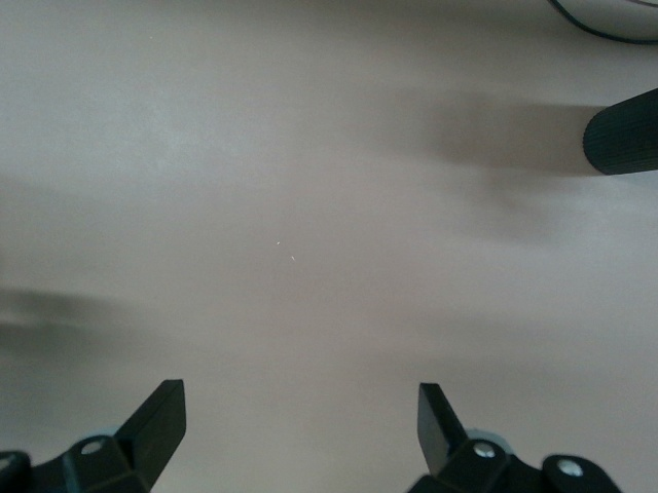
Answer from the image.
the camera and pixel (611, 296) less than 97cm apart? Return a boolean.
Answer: True
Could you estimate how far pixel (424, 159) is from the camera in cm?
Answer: 55.4
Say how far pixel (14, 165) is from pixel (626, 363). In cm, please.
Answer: 92.9
